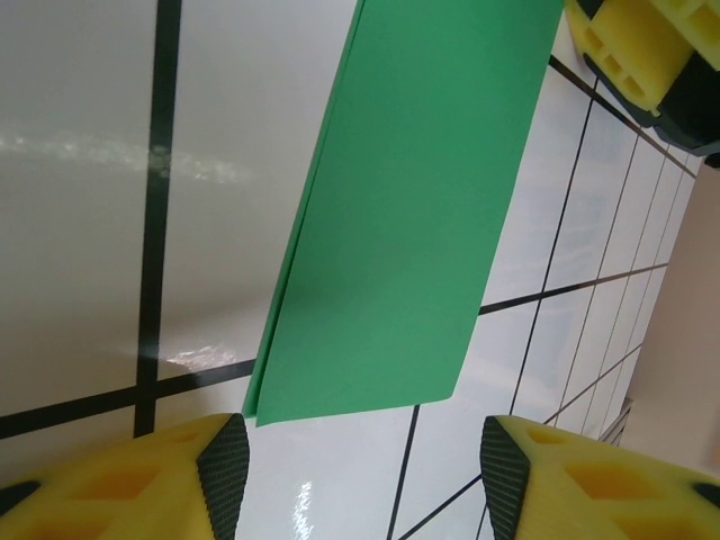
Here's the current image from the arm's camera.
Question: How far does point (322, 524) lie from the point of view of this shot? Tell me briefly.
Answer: It's roughly 0.143 m from the lens.

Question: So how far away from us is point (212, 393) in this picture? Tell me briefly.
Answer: Close to 0.097 m.

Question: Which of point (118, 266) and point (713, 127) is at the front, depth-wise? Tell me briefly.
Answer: Pretty sure it's point (118, 266).

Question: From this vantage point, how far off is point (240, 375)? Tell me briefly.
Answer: That's 0.102 m.

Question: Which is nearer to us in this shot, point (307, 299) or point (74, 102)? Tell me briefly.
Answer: Point (74, 102), by the look of it.

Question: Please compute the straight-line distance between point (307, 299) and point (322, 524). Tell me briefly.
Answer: I'd say 0.081 m.

